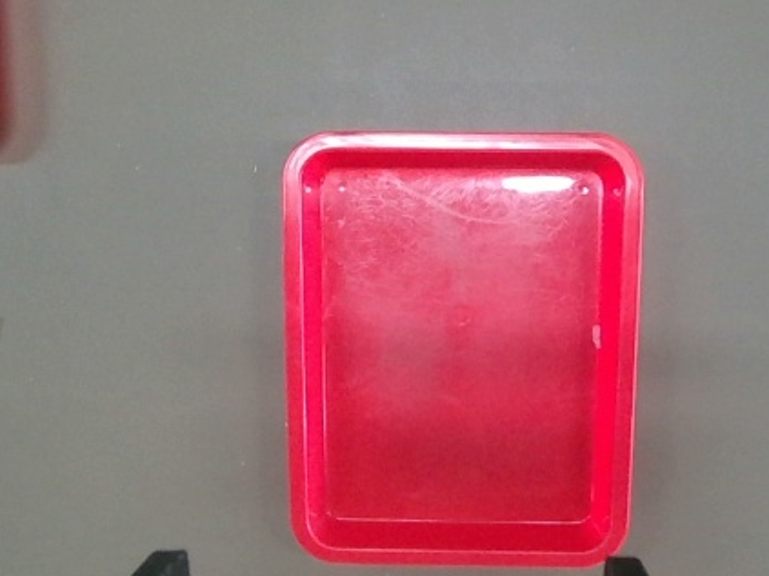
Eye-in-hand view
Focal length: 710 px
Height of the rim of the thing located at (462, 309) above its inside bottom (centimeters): 2.6
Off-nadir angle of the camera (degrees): 8
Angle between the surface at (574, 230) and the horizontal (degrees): 0
